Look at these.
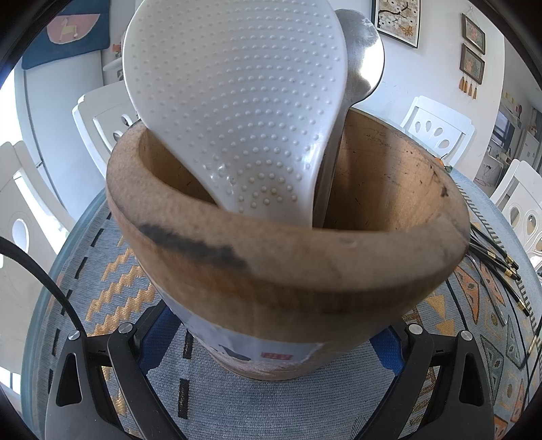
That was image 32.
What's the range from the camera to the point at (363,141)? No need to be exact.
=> Depth: 3 inches.
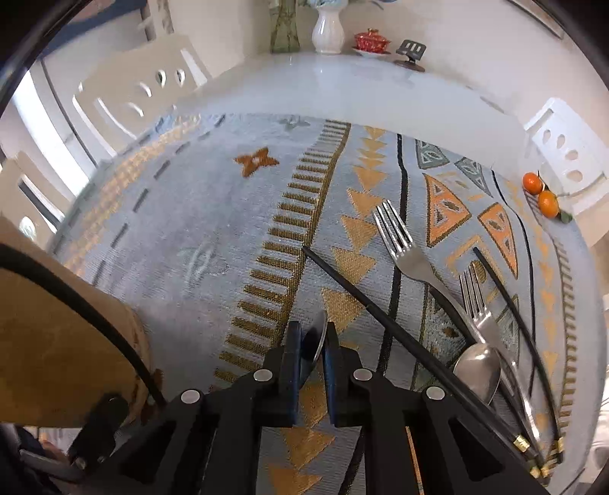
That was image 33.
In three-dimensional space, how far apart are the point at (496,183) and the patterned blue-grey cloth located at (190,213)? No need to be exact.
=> Around 13 inches, point to point.
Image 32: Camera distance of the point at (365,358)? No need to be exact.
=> About 4 inches.
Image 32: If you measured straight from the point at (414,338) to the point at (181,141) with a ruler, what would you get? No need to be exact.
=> The distance is about 5 inches.
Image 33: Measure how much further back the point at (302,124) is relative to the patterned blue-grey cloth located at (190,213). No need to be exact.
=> Roughly 3 inches farther from the camera.
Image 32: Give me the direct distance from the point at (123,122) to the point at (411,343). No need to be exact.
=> Just about 24 inches.
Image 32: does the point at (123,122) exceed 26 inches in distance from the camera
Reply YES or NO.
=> NO
